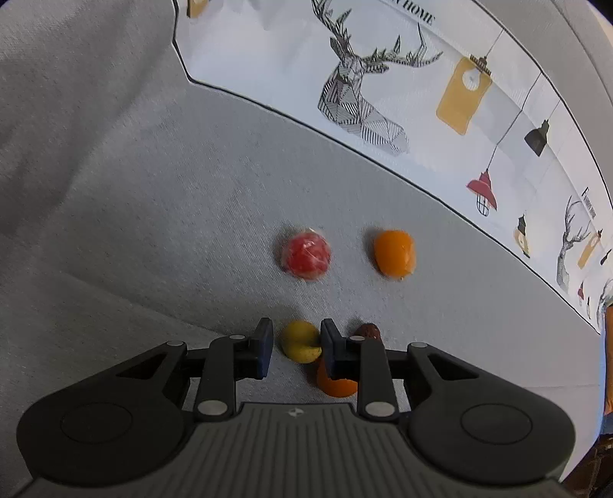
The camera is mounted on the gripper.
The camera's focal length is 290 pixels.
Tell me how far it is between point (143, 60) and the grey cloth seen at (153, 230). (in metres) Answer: 0.13
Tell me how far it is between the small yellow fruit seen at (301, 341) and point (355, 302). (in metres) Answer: 0.07
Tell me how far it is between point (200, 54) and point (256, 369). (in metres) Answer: 0.28
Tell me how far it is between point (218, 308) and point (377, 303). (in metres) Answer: 0.12
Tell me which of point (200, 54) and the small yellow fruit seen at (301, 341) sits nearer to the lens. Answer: small yellow fruit seen at (301, 341)
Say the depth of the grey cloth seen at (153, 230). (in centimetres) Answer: 17
